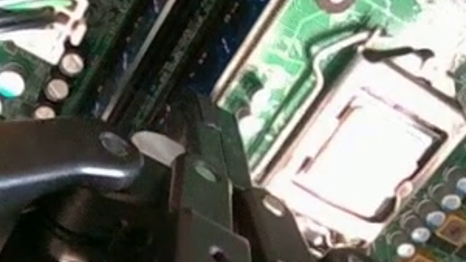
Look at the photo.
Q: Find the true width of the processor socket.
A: 0.055 metres
